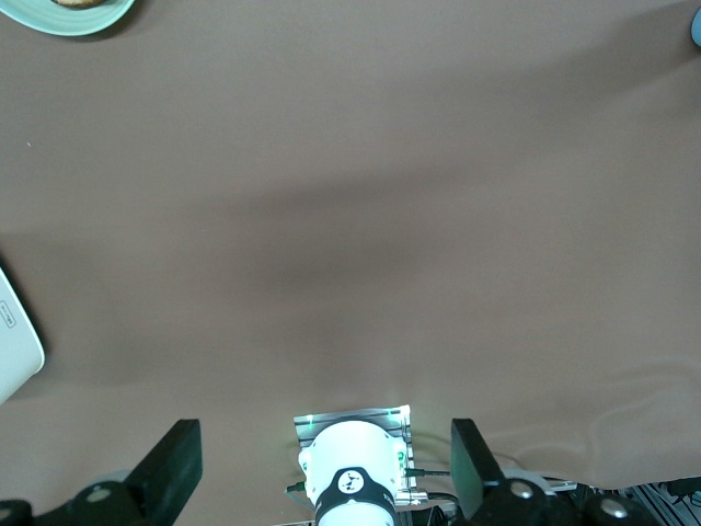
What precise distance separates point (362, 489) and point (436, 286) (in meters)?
0.310

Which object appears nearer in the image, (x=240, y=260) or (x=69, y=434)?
(x=240, y=260)

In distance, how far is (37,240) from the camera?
1.851 ft

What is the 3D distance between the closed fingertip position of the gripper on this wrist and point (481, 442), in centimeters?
6.1

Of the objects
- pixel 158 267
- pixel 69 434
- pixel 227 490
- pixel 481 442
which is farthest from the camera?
pixel 227 490

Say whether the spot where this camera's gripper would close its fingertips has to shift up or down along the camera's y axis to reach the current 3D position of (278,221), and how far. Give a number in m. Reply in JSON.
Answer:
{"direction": "up", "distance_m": 0.124}

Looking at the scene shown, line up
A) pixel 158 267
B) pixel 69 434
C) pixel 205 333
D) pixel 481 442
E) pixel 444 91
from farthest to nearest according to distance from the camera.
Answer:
pixel 69 434 > pixel 205 333 > pixel 158 267 > pixel 444 91 > pixel 481 442

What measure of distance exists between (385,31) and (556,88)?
0.728 ft

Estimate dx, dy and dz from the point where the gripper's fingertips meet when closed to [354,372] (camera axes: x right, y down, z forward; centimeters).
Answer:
(1.1, 10.4, 51.3)

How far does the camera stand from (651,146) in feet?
1.807

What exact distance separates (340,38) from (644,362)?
685 millimetres

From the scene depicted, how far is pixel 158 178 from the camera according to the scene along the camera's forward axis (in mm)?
539

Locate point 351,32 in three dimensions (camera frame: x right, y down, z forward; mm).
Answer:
(-3, -269, 481)

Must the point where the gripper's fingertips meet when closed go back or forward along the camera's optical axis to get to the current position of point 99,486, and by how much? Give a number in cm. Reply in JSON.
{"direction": "back", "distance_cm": 5.8}

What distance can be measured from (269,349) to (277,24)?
0.438 m

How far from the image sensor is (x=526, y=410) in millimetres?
728

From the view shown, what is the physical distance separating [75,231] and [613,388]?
86.9cm

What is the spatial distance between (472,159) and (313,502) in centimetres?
55.2

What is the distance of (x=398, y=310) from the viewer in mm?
635

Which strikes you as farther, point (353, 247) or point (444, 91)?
point (353, 247)

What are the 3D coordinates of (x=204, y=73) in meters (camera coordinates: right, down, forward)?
(-0.175, -0.226, 0.492)

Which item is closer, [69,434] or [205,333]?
[205,333]

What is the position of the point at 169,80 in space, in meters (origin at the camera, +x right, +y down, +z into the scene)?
(-0.216, -0.219, 0.493)

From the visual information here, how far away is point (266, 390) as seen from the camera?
2.247 feet

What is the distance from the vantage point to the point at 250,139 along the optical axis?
525 mm

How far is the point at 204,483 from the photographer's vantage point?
0.765 meters

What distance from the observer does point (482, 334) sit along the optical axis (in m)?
0.660
